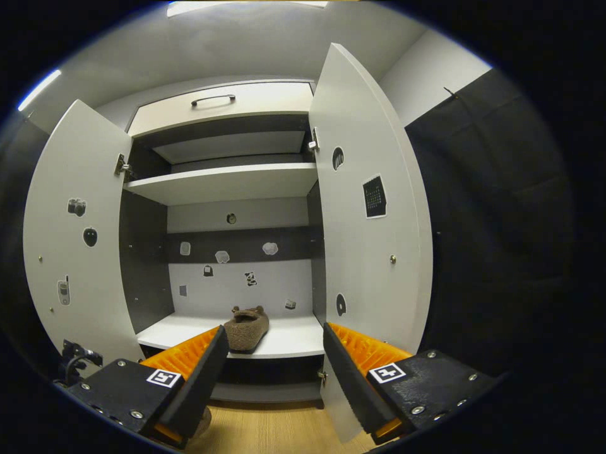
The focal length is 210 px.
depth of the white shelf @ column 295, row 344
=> Approx. 41.1 cm
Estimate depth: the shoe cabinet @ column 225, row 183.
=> Approx. 46.4 cm
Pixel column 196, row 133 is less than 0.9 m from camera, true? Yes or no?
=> Yes
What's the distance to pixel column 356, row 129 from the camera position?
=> Approx. 21.2 cm
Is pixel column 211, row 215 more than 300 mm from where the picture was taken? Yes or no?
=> Yes
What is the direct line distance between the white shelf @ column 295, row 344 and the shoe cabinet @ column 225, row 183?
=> Approx. 48.3 cm
